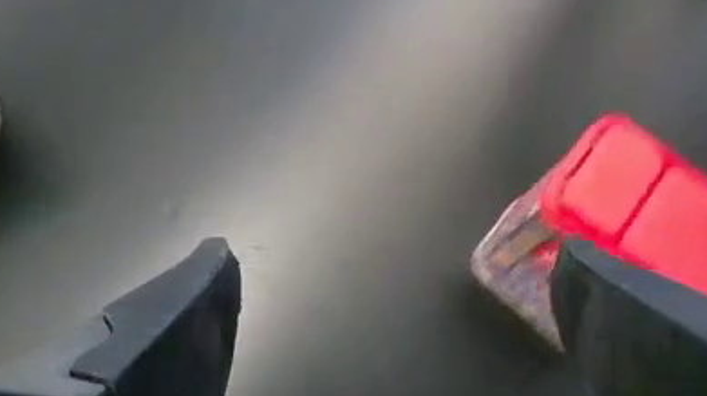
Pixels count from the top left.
Depth-wise, along the approach, the tin at pixel 641,207 lies in front of the fingers by 7.7 cm.
The lateral offset of the tin at pixel 641,207 from the gripper fingertips is 8.7 cm to the right.
